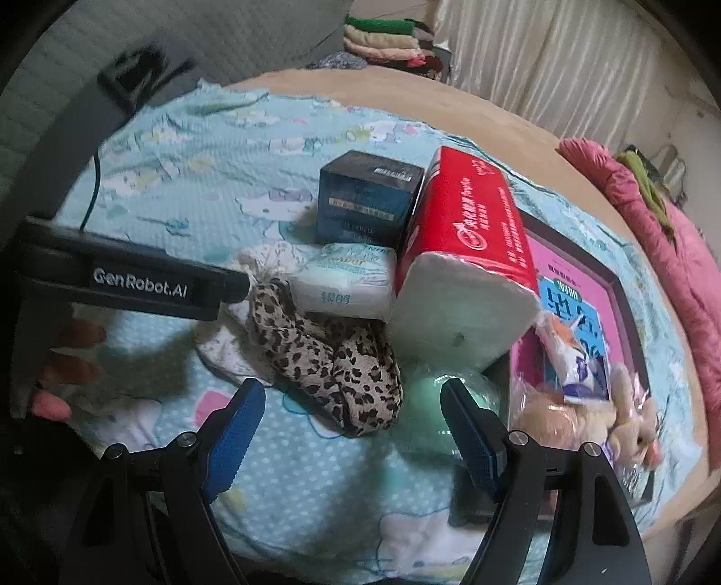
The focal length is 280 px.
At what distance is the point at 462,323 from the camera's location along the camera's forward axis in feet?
0.469

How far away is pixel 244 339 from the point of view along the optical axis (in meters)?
0.150

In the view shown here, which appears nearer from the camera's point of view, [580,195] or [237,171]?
[237,171]

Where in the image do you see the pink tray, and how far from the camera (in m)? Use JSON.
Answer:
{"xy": [581, 252], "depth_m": 0.274}

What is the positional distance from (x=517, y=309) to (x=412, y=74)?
182.6 centimetres

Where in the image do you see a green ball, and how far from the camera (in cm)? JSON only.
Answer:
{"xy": [433, 405], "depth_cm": 13.8}

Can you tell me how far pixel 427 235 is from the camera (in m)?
0.131

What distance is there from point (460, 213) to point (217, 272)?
0.422 feet

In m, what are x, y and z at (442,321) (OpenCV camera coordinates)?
(0.047, 0.007, 0.146)

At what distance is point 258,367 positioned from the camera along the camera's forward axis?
0.488ft

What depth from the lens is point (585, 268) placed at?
0.922 ft

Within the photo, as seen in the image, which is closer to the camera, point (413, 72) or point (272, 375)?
point (272, 375)

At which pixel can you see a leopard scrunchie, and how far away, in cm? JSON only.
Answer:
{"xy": [334, 365], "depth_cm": 15.3}

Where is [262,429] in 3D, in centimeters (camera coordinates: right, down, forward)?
(-5.2, 6.8, 13.9)

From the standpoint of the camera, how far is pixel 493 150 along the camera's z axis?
0.508 m

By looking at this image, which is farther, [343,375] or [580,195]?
[580,195]

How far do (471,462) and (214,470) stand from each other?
0.083 meters

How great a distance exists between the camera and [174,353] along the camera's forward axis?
15.1 centimetres

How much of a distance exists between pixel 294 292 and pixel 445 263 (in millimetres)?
80

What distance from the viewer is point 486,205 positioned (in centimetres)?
15.9
